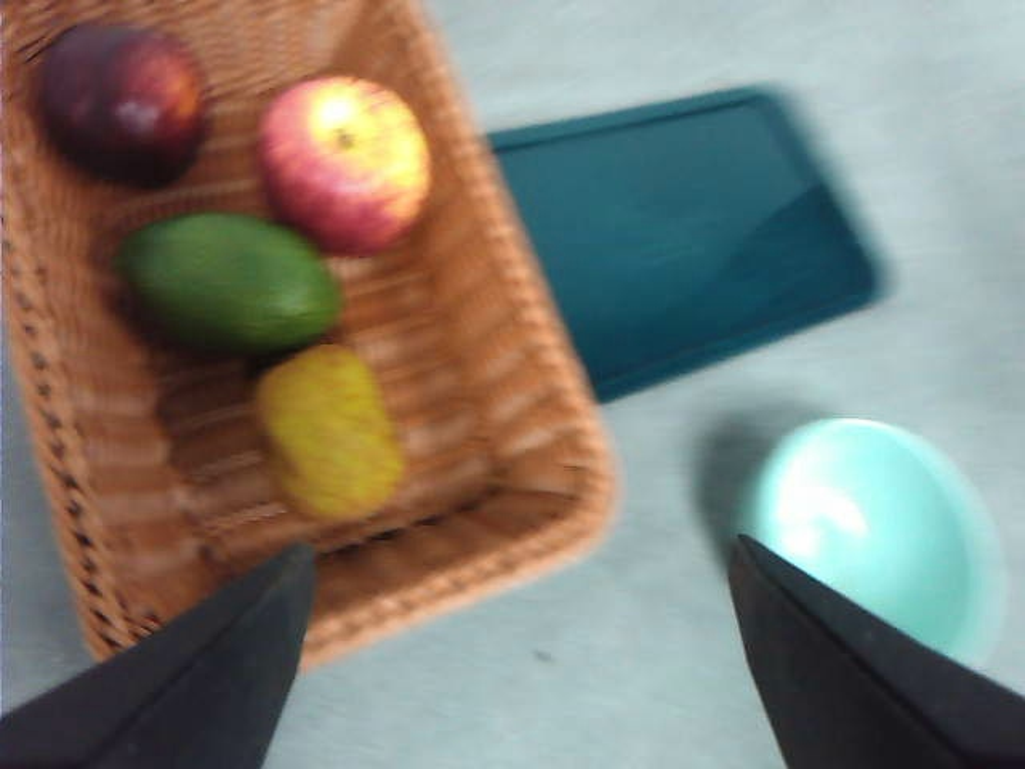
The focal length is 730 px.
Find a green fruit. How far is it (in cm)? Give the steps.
Pixel: (226, 281)
Endpoints: (229, 213), (229, 351)
Span in pixels = 351 − 213 = 138 px
Physical span ≈ 5.5 cm
Distance from the camera = focal length × physical span / span in pixels = 730 × 5.5 / 138 = 29.1 cm
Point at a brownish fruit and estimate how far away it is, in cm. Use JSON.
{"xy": [122, 95], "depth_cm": 28.8}
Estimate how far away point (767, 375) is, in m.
0.423
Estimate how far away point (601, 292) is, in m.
0.404
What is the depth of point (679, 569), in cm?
36.7
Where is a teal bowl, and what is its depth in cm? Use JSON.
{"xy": [856, 500], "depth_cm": 40.5}
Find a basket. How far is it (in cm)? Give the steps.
Pixel: (165, 503)
Endpoints: (17, 370), (523, 238)
Span in pixels = √((523 − 17)² + (370 − 238)²) = 523 px
Physical span ≈ 20.1 cm
Distance from the camera = focal length × physical span / span in pixels = 730 × 20.1 / 523 = 28.1 cm
